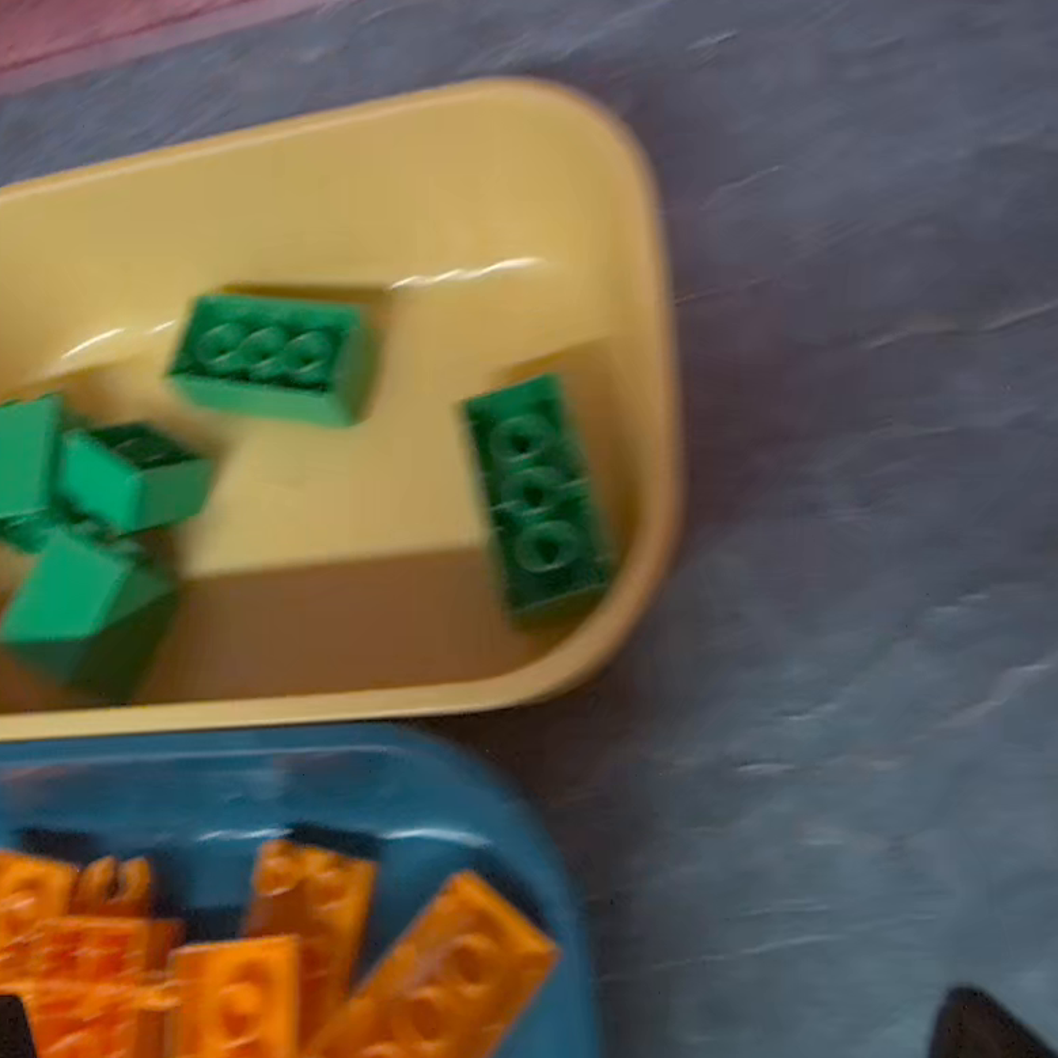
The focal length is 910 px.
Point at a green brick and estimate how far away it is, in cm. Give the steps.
Position in the image: (276, 356)
Opposite edges: (265, 415), (282, 297)
Apparent size = √((282 − 265)² + (415 − 297)²) = 119 px
Actual size ≈ 4.0 cm
Distance = focal length × actual size / apparent size = 910 × 4.0 / 119 = 30.6 cm
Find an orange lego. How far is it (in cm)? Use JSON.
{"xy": [402, 1051], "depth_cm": 21.3}
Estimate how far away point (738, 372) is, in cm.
27.9
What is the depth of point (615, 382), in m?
0.28
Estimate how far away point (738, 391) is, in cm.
27.7
